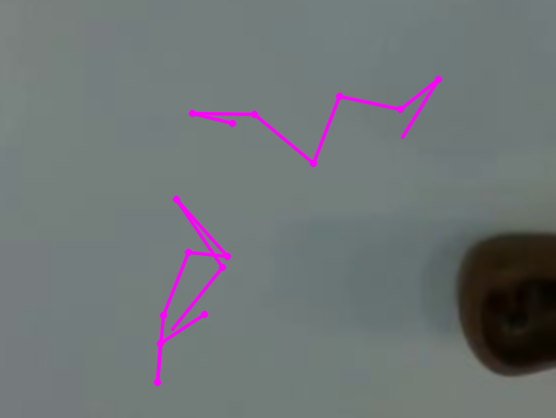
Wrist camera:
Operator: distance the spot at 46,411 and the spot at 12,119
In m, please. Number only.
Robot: 0.189
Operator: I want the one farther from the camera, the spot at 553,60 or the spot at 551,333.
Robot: spot at 551,333
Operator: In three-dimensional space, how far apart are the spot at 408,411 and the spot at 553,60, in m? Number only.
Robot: 0.228
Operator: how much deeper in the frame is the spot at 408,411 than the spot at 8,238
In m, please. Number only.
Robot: 0.086
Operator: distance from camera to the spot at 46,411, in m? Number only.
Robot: 0.621
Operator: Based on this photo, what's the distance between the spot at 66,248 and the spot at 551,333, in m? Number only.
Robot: 0.221
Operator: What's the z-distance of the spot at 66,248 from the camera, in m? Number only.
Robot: 0.542
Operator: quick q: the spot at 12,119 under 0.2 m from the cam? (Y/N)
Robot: N
